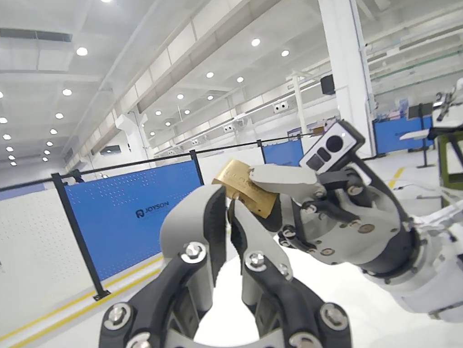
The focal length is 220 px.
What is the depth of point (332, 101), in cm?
558.6
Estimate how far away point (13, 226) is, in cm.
156.8
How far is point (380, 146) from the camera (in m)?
5.202
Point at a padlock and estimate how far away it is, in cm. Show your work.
Pixel: (240, 183)
Opposite edges: (223, 168), (272, 208)
Apparent size = sqrt((272 - 223)^2 + (208 - 168)^2) = 63 px
Physical size: about 4.5 cm
Distance = focal length * physical size / apparent size = 220 * 4.5 / 63 = 15.7 cm
